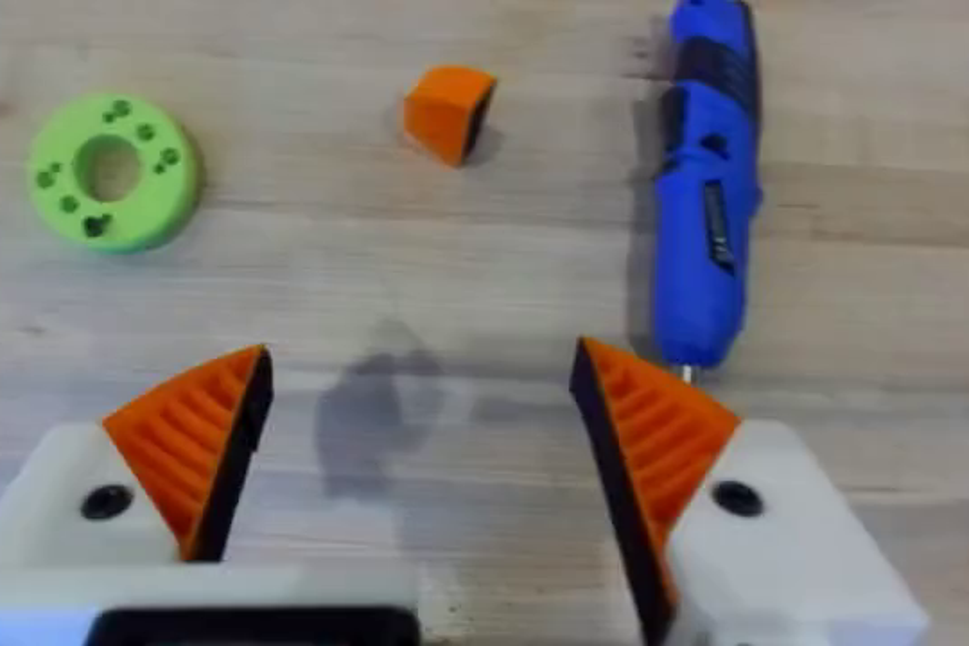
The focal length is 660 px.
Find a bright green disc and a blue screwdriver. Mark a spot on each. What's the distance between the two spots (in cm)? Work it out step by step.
Bright green disc: pixel (126, 225), depth ~ 35.6 cm
Blue screwdriver: pixel (709, 194), depth ~ 34.5 cm
Difference across the image ~ 31.2 cm
Depth difference = 35.6 - 34.5 = 1.1 cm
Total distance = sqrt(difference across the image**2 + depth difference**2) = sqrt(31.2**2 + 1.1**2) = 31.2 cm
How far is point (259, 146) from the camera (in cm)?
38.3
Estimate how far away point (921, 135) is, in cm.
39.5
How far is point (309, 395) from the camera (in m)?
0.374
